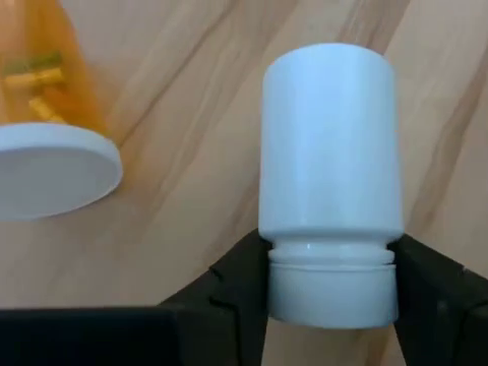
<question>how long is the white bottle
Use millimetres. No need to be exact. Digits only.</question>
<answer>74</answer>
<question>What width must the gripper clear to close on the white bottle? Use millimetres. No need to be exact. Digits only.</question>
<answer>39</answer>
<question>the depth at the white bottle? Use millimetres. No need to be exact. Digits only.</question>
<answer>83</answer>
